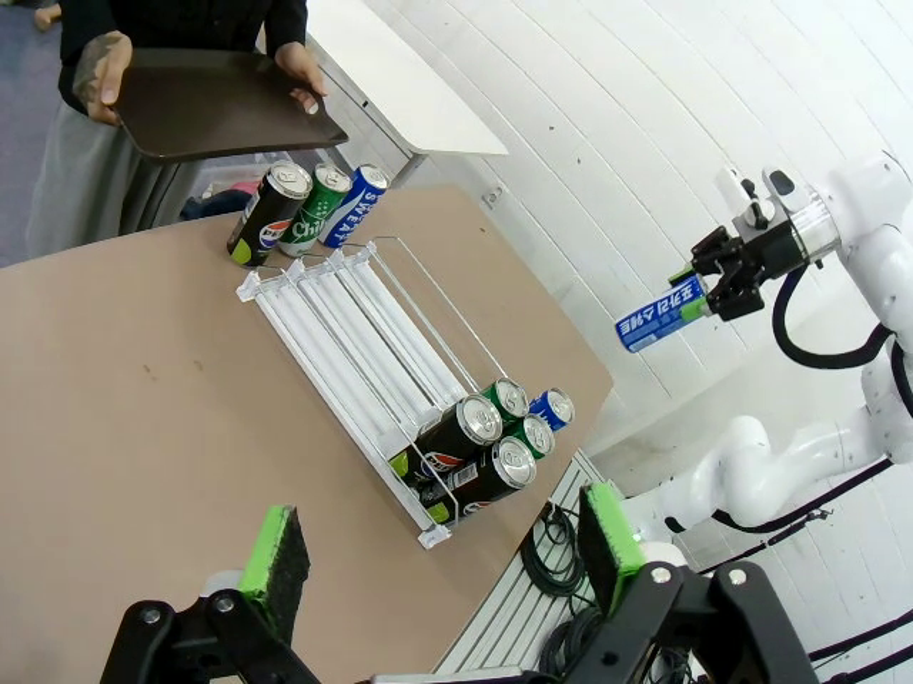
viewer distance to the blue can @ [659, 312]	616 mm.
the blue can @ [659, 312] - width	45 mm.
